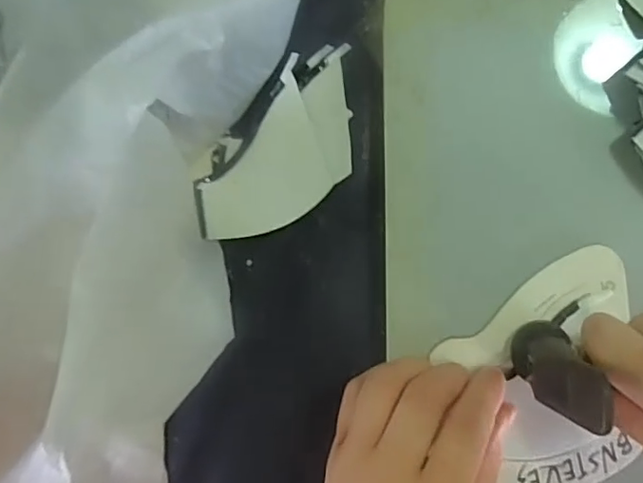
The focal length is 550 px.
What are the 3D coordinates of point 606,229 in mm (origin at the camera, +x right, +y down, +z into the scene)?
(155, -6, 282)

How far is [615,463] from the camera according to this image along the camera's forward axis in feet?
0.903

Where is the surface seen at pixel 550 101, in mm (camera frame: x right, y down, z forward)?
(124, -76, 277)

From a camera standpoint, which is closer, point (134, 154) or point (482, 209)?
point (134, 154)

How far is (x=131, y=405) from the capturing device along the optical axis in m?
0.258

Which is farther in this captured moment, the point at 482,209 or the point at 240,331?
the point at 240,331

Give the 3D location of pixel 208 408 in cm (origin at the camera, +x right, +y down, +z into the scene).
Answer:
(-5.9, 8.8, 32.4)

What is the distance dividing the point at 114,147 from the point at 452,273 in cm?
17.4

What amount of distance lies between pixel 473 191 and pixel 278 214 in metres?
0.107

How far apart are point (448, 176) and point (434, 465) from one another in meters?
0.139

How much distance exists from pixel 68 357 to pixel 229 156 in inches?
4.87

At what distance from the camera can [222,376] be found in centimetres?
32.2

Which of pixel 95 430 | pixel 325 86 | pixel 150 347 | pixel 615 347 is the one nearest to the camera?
pixel 615 347

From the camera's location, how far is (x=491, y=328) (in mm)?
281

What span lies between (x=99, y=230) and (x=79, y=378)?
5.8 cm

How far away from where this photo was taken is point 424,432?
0.793 feet

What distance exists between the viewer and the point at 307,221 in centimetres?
31.1

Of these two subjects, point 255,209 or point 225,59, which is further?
point 255,209

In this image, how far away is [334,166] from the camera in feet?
1.005

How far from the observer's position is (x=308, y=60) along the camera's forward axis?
0.303m

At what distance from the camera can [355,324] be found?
0.311 m

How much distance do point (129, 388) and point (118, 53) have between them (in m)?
0.141

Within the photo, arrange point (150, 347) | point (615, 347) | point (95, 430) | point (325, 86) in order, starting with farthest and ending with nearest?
point (325, 86) → point (150, 347) → point (95, 430) → point (615, 347)
